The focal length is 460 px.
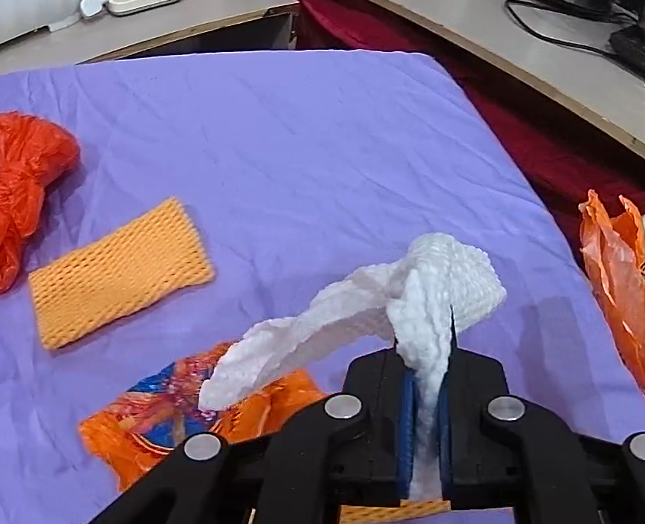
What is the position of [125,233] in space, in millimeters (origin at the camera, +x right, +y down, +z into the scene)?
(-142, -16, 308)

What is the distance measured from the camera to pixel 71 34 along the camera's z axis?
58.5 cm

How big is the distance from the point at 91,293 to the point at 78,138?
190 mm

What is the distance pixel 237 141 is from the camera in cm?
40.4

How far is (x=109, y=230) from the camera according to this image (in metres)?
0.328

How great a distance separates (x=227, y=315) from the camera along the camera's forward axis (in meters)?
0.295

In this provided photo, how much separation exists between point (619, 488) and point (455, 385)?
0.039m

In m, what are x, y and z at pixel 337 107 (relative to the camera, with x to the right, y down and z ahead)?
(0.013, -0.158, 0.453)

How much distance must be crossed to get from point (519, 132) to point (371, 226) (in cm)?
39.0

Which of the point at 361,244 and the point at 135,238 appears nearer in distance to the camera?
the point at 135,238

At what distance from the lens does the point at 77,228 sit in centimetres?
32.5

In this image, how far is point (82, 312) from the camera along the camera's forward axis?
0.878 ft

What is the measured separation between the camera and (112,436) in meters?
0.218

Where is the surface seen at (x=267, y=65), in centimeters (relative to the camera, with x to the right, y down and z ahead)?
(-7.1, -22.2, 49.2)

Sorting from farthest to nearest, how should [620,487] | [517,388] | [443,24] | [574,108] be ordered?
[443,24] > [574,108] > [517,388] > [620,487]

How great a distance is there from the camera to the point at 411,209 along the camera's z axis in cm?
37.1

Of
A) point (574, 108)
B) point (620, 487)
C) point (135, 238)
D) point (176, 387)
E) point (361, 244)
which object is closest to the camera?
point (620, 487)

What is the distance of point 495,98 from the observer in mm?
629

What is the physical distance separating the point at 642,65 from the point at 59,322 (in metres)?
0.774

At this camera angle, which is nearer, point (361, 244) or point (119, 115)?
point (361, 244)

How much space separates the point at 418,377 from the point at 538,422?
3.1cm

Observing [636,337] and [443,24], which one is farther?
[443,24]
